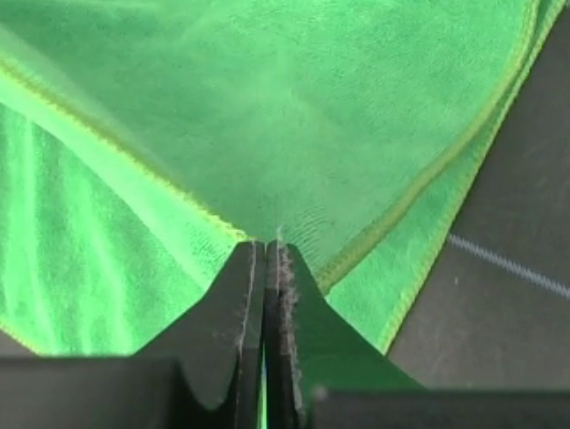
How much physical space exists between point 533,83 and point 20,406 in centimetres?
28.2

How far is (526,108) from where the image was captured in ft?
0.929

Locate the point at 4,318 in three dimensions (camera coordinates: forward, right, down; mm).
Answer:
(389, -158, 58)

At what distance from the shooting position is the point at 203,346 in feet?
0.293

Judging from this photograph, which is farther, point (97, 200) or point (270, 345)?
point (97, 200)

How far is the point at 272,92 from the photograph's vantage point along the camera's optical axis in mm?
311

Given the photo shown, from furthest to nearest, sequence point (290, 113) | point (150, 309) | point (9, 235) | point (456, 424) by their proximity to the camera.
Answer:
point (9, 235) > point (150, 309) > point (290, 113) > point (456, 424)

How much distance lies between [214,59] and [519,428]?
12.08 inches

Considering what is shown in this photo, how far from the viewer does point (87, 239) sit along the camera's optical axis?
362 mm

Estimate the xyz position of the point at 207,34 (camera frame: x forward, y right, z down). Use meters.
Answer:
(0.332, -0.038, -0.088)

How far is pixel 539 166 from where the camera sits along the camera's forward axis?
0.919 feet

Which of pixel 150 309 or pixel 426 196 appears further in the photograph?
pixel 150 309

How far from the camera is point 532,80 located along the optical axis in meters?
0.283

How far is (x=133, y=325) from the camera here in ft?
1.123

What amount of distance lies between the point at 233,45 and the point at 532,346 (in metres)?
0.188

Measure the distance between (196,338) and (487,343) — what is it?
21.7 cm

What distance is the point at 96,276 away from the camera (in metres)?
0.358

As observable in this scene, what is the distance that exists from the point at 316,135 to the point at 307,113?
0.54 inches

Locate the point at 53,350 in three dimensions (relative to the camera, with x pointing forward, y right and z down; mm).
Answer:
(366, -122, 71)

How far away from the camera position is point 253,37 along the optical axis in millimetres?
326

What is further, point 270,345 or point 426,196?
point 426,196

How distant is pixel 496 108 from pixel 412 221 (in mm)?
59

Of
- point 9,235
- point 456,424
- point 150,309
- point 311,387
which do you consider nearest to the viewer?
point 456,424
